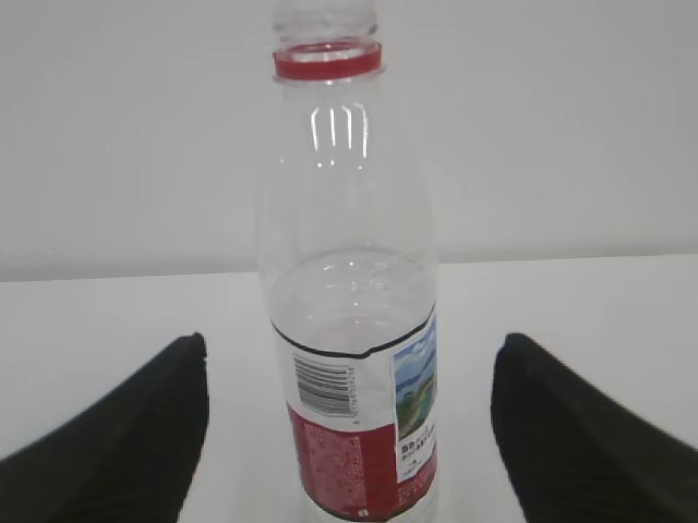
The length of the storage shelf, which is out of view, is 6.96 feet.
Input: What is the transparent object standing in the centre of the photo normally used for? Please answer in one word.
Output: Drinking
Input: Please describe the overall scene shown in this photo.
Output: A clear bottle with a red ring around its neck and a red and white label stands upright on a white surface in front of a plain light wall. Two dark gripper fingers extend into view from the lower left and lower right, one on each side of the bottle.
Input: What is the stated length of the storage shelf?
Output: 6.96 feet
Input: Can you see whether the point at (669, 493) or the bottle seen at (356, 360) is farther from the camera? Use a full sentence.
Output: Out of the point at (669, 493) and the bottle seen at (356, 360), the one further from the camera is the bottle seen at (356, 360).
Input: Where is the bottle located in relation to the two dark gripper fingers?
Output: The bottle is between the two dark gripper fingers.
